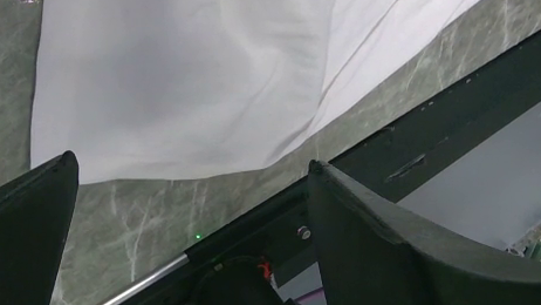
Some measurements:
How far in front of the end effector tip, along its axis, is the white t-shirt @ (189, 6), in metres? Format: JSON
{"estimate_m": 0.136}
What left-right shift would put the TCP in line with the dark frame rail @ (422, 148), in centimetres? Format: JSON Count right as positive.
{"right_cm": 22.6}
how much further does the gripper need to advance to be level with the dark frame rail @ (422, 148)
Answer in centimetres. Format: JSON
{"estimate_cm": 19.8}
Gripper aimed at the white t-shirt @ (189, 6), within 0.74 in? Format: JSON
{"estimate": false}
